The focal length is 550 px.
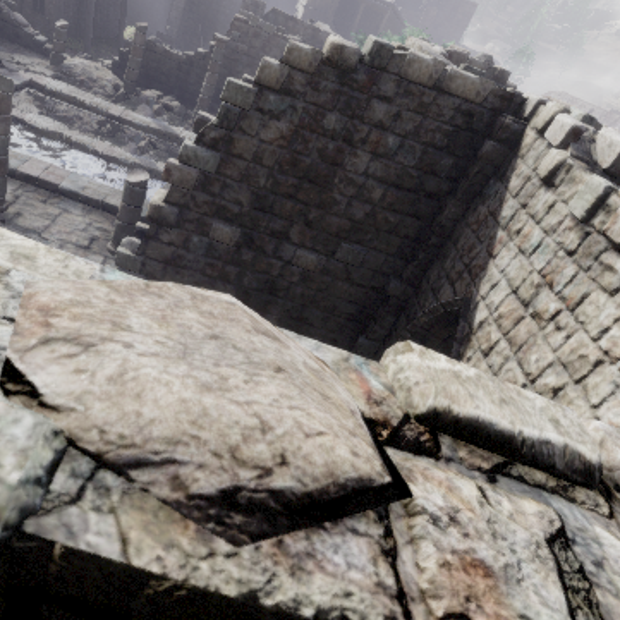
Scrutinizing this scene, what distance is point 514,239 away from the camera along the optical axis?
8.43 meters

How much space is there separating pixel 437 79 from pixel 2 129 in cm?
974

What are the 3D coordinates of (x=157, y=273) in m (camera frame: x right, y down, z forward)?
(-3.20, -0.72, 11.14)

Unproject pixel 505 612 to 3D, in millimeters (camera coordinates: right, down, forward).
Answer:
(290, 458, 842)

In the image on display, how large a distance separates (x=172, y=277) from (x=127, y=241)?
1.16 m

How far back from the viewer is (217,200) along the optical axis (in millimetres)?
10452

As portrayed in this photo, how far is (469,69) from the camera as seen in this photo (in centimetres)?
985

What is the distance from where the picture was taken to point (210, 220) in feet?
34.9

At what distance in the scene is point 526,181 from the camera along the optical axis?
8733mm

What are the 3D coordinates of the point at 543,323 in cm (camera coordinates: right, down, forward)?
(275, 21, 706)

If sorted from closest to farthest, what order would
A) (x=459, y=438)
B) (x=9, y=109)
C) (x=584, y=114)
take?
1. (x=459, y=438)
2. (x=584, y=114)
3. (x=9, y=109)

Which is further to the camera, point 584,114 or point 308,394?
point 584,114

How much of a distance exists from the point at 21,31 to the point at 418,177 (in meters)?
25.2

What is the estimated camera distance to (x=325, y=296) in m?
11.6

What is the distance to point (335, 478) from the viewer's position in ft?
2.81

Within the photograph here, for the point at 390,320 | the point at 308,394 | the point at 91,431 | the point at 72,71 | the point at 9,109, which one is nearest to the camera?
the point at 91,431

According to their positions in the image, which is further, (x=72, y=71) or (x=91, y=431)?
(x=72, y=71)

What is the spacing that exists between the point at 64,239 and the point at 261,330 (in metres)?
14.3

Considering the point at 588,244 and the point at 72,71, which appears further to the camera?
the point at 72,71

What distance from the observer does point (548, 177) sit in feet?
26.5

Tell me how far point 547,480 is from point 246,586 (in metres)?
0.76

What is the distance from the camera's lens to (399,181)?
10310 mm

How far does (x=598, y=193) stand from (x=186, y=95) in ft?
82.0
